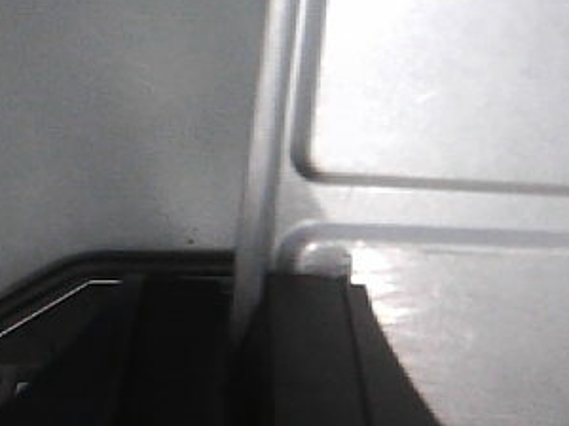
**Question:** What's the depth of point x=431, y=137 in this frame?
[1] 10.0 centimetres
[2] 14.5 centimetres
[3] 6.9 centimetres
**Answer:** [2]

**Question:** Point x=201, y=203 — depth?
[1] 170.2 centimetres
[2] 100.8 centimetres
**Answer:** [2]

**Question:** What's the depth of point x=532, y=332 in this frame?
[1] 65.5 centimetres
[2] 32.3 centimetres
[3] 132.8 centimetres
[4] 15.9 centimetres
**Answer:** [4]

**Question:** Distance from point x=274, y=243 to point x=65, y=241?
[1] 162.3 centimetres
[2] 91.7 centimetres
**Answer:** [2]

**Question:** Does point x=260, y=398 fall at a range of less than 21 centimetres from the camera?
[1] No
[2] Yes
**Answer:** [2]

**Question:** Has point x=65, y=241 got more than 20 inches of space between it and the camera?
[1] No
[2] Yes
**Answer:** [2]

